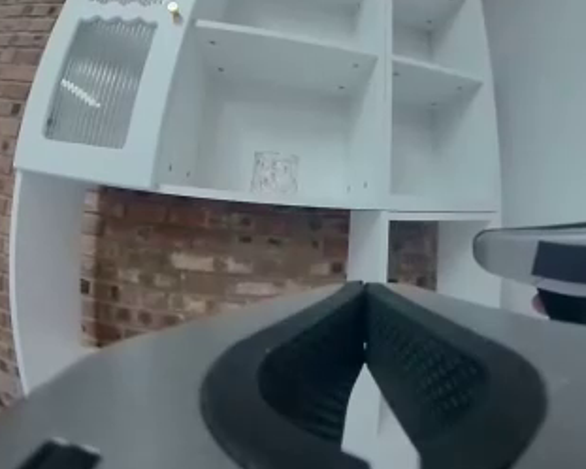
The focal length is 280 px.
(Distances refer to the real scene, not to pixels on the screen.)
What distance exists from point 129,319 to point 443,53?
4.007 ft

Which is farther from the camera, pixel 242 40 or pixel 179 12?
pixel 242 40

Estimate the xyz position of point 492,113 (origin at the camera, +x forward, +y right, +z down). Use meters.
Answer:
(0.524, 0.474, -0.267)

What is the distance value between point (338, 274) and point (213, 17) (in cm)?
76.7

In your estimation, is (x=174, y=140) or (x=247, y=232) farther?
(x=247, y=232)

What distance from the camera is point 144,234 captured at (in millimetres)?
797

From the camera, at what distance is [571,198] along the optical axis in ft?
1.99

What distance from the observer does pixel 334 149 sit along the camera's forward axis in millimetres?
740

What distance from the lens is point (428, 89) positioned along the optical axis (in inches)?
23.49

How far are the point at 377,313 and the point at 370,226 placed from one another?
497mm

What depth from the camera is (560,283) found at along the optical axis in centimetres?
10.5

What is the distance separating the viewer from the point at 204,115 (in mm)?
703

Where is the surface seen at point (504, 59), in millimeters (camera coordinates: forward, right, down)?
(759, 817, -650)

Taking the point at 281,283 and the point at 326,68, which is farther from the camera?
the point at 281,283

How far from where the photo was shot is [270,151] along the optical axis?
0.73 meters

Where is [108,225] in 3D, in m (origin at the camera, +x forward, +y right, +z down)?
(0.787, -0.518, -0.001)

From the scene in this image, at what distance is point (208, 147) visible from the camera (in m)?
0.71

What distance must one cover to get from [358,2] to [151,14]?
0.60 metres

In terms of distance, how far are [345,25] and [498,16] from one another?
72.9 cm

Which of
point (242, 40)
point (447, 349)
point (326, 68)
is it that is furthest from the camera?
point (326, 68)

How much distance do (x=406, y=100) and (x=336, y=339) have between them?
770mm

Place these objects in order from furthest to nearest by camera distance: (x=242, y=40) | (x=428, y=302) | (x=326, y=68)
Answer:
(x=326, y=68), (x=242, y=40), (x=428, y=302)

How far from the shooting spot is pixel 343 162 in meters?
0.74
